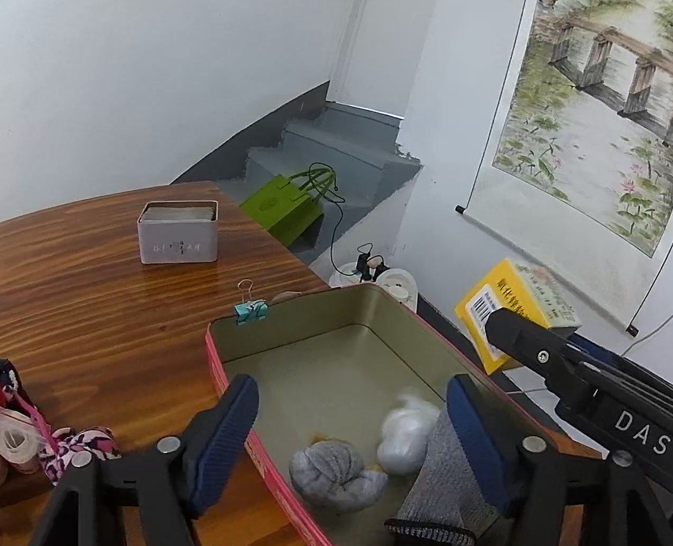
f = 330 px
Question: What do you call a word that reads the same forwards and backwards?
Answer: A word that reads the same in both directions is called a palindrome.

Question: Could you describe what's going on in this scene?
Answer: A black two-fingered gripper is positioned over an open rectangular container holding grey knitted items and a crumpled white bundle. Around it are a wooden table, a yellow box and a few small items. Grey stairs with a green bag on them are in the background.

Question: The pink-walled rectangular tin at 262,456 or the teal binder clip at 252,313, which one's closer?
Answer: the pink-walled rectangular tin

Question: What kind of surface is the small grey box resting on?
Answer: It is resting on a brown wooden table with a visible grain.

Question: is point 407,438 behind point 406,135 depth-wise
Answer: no

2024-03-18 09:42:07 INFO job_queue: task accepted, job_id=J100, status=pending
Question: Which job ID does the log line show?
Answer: The log line shows the job ID J100.

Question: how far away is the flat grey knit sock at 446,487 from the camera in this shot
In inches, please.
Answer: 5.9 inches

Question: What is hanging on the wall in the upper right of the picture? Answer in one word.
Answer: Scroll

